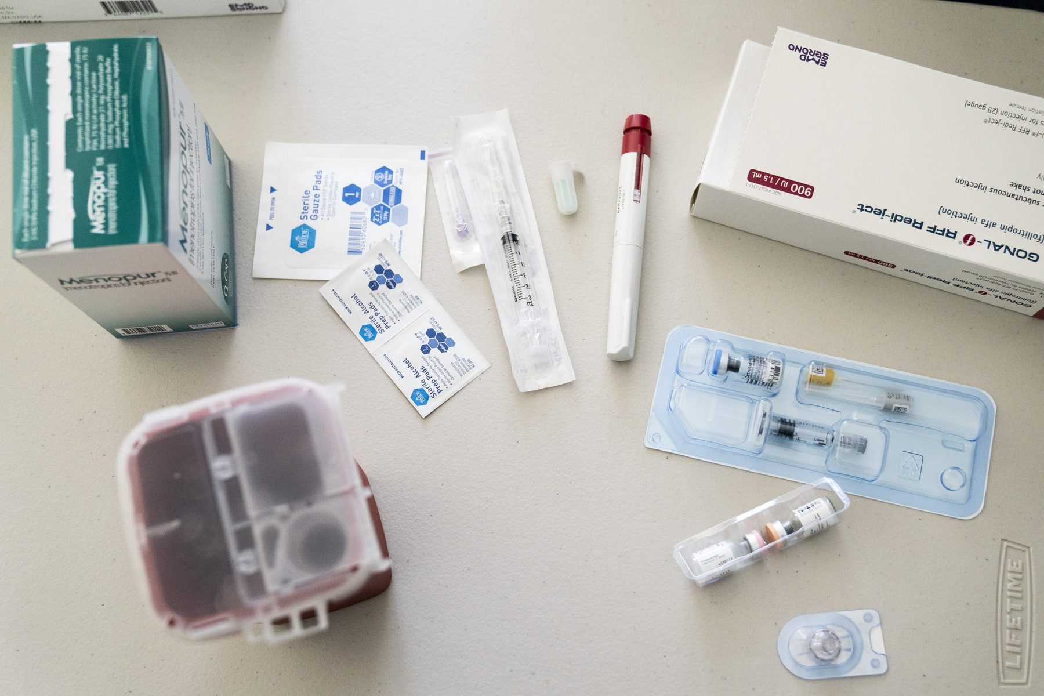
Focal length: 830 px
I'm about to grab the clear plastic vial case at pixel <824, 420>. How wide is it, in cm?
About 8 cm.
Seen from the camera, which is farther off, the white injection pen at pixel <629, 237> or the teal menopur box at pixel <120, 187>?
The white injection pen.
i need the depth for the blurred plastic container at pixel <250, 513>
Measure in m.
About 0.39 m.
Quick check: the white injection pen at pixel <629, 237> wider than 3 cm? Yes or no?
No.
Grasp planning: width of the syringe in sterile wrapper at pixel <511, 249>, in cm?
About 4 cm.
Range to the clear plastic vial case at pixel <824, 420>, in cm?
About 51 cm.
